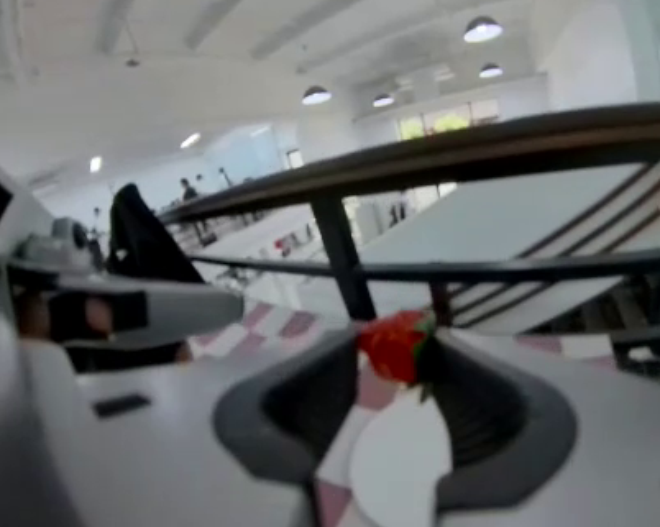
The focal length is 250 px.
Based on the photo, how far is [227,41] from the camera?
3.481 metres

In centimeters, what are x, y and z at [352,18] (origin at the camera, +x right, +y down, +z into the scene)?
(13.7, -445.0, 322.4)

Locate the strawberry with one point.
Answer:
[393,347]

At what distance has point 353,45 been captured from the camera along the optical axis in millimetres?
4089

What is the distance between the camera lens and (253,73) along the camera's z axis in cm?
450.6

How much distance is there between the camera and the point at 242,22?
9.833ft

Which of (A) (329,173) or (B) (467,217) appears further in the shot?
(B) (467,217)

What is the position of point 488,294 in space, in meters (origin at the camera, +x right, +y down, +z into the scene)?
(1.279, 0.308, 1.785)

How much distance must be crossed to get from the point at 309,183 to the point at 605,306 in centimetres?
219.9

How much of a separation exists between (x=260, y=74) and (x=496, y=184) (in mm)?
5587

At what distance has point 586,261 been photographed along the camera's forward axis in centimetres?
23.9

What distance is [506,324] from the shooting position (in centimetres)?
177.9

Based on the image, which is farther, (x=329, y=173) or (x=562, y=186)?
(x=562, y=186)

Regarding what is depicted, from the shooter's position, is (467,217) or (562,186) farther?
(467,217)

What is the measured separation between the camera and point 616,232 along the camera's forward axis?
932 millimetres

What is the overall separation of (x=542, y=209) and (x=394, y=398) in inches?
68.47

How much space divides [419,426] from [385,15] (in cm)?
562.7

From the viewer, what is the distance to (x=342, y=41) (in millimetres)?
4026
